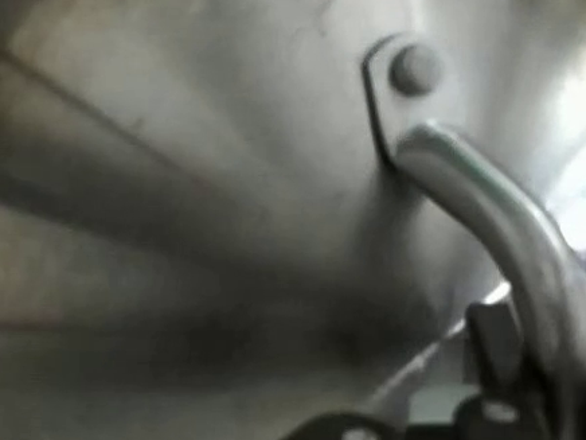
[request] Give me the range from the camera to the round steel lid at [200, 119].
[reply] That's 164 mm.
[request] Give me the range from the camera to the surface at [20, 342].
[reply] That's 165 mm.
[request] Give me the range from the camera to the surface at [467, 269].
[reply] That's 174 mm.
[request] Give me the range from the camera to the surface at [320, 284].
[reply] That's 171 mm.
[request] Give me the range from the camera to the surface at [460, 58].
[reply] That's 176 mm.
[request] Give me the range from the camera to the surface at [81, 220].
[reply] That's 164 mm.
